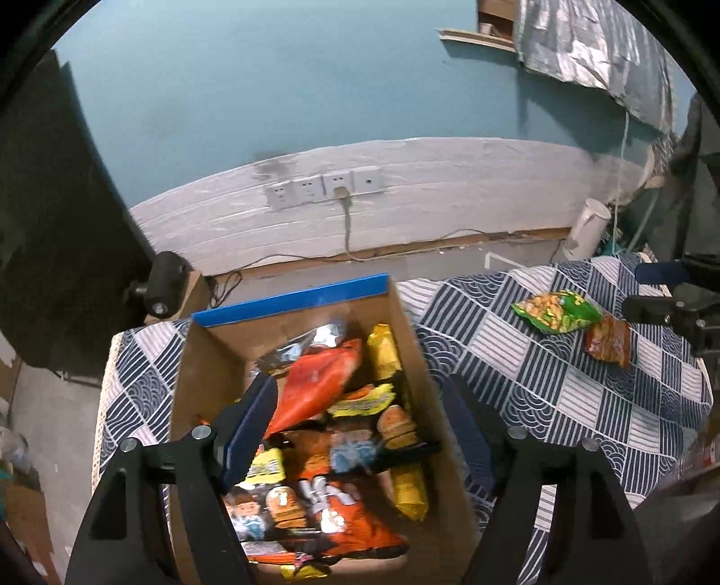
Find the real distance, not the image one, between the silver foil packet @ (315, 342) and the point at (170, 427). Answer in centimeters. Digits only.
16.9
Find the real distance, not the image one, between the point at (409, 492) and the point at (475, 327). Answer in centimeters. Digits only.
21.9
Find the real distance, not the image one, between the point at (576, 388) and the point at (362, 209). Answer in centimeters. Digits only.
74.1
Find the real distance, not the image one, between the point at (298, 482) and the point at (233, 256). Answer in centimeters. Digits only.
87.8
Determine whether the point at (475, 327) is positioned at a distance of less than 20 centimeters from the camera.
no
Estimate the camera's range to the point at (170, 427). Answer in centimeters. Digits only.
18.8
